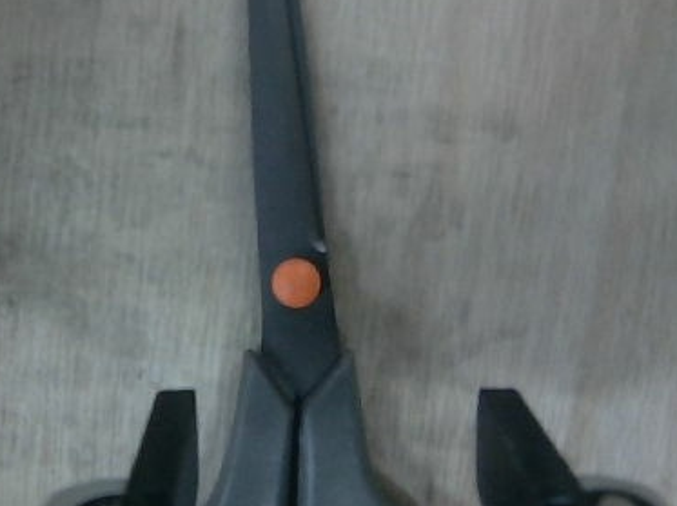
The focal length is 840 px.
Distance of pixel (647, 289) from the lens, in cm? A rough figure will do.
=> Roughly 18 centimeters.
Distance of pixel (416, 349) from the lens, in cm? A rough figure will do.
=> Roughly 18 centimeters.
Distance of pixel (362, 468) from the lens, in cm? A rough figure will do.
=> Roughly 17 centimeters.
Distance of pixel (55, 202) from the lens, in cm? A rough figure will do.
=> Roughly 16 centimeters.
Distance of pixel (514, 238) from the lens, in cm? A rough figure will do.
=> Roughly 18 centimeters.
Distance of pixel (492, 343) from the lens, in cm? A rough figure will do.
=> Roughly 18 centimeters.
